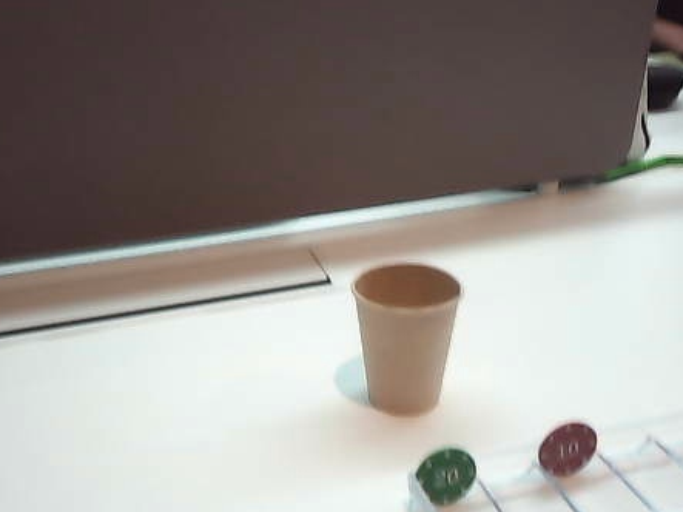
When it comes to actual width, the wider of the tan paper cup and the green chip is the tan paper cup.
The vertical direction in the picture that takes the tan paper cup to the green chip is down.
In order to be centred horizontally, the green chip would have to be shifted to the left.
